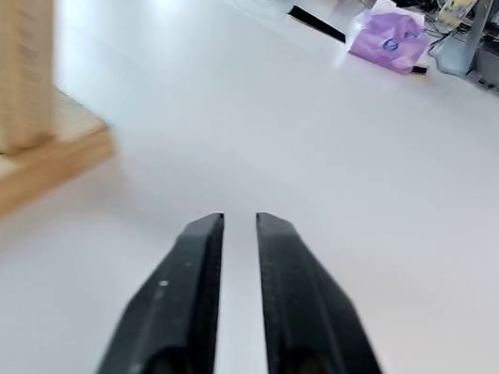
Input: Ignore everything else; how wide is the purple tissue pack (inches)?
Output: 4.5 inches
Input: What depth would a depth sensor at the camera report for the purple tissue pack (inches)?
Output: 18.9 inches
